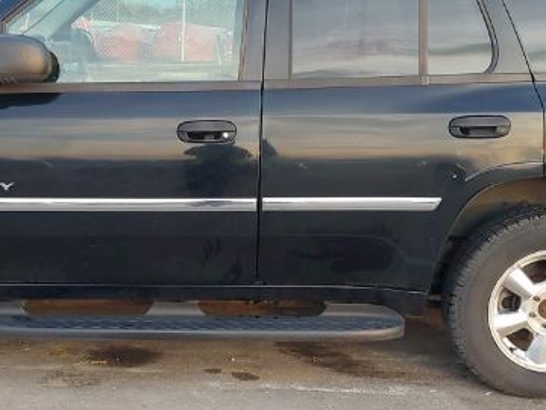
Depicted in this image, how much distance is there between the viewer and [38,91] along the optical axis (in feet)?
11.5

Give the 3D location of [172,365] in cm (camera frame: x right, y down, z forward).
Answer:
(-46, 73, 408)

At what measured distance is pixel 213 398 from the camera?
3731mm

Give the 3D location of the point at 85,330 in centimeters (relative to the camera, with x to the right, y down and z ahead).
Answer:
(-75, 50, 356)

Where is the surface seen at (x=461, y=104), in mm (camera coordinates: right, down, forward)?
(748, -401, 3636)

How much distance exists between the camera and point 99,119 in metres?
3.51

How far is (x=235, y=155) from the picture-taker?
140 inches

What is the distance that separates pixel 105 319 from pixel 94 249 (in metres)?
0.29

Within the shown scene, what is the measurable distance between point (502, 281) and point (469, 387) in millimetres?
526

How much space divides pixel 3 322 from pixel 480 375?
1997mm

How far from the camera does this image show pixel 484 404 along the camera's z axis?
3800mm

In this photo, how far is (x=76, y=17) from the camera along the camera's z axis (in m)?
3.69

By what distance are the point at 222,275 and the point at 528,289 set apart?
1.27 meters

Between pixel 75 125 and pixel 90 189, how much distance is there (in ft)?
0.84

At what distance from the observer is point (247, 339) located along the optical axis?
3.65 meters

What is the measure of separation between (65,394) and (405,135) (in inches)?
69.1

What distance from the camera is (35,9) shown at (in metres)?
3.64

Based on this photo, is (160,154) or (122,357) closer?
(160,154)

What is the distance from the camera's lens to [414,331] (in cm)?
469
